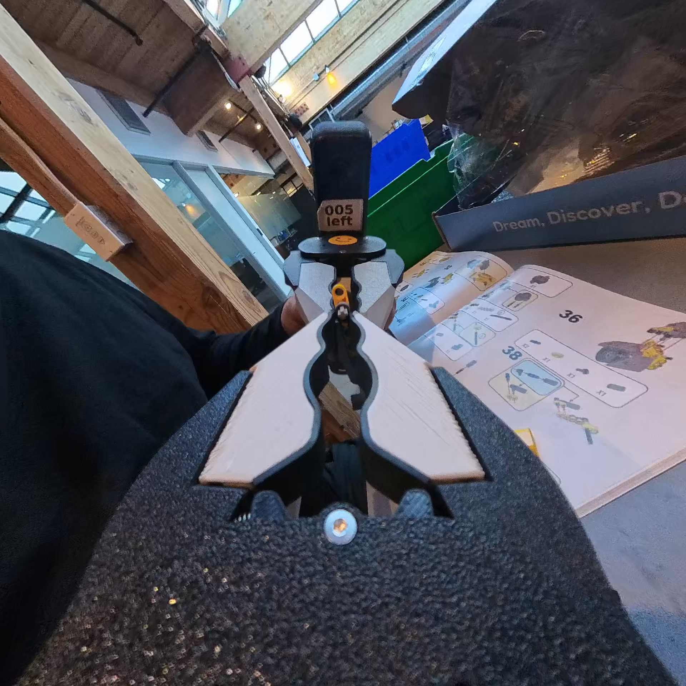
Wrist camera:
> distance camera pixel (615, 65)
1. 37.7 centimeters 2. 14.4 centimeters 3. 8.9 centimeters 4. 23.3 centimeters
4
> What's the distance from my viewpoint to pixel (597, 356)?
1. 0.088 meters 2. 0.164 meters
2
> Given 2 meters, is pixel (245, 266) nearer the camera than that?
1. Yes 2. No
2
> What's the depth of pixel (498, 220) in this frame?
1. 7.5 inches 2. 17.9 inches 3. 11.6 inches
3
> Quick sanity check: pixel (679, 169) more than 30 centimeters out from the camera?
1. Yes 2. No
2
